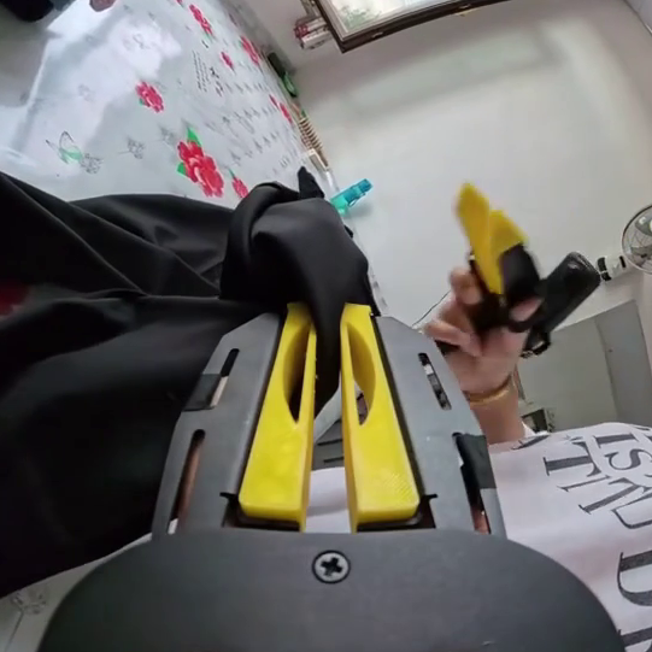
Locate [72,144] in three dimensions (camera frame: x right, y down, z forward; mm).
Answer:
(-367, -252, 366)

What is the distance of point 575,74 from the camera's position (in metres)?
1.529

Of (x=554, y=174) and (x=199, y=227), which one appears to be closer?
(x=199, y=227)

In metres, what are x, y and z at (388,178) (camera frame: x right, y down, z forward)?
(0.390, -0.921, 1.991)

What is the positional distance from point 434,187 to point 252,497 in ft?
7.050

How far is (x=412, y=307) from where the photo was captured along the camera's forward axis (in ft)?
6.555

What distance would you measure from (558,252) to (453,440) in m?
2.114

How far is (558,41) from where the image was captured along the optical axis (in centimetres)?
152.8

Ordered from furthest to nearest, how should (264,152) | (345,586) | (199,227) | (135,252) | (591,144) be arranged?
(591,144), (264,152), (199,227), (135,252), (345,586)

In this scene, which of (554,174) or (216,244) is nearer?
(216,244)

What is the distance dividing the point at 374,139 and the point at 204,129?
5.117 ft

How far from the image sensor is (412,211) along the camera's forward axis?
1958mm

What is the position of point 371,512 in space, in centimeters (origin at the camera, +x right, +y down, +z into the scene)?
(0.9, 3.8, 6.3)

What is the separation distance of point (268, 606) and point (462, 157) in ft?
7.409

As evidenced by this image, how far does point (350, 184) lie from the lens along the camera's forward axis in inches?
81.31

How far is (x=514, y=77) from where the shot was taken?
1.673m

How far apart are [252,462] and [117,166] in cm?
56.6

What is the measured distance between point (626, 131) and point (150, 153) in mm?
2664

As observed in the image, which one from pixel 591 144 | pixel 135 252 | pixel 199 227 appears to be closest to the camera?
pixel 135 252

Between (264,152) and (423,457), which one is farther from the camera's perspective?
(264,152)

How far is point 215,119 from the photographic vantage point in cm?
83.8

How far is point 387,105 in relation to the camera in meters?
1.956

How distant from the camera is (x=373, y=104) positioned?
198.4 cm
